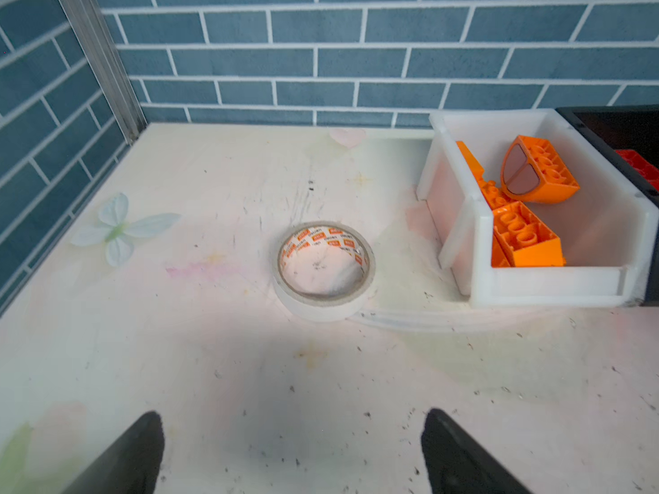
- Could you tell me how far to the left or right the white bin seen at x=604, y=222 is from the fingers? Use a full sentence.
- For the fingers to line up with the white bin seen at x=604, y=222, the hand should shift 25.1 centimeters to the right.
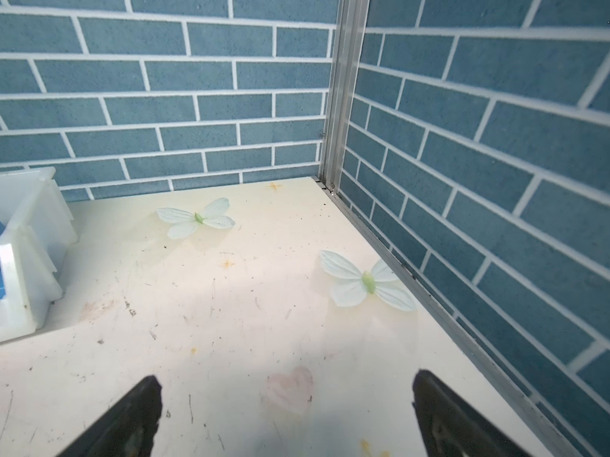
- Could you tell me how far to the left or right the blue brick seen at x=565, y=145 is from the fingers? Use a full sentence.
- For the fingers to line up with the blue brick seen at x=565, y=145, the hand should shift 22.9 centimeters to the right.
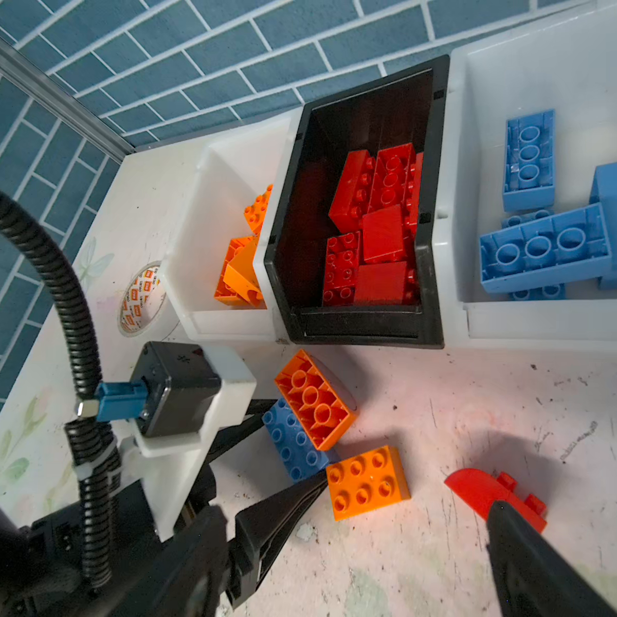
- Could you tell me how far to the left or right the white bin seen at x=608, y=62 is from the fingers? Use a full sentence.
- For the fingers to line up with the white bin seen at x=608, y=62, the hand should shift 16.2 centimeters to the right.
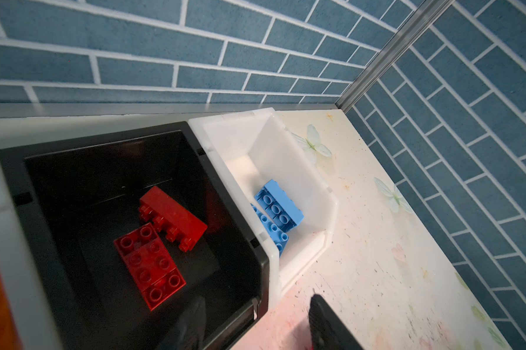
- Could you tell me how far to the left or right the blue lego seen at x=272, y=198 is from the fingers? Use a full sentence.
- For the fingers to line up with the blue lego seen at x=272, y=198, the hand should shift 2.0 centimeters to the right.
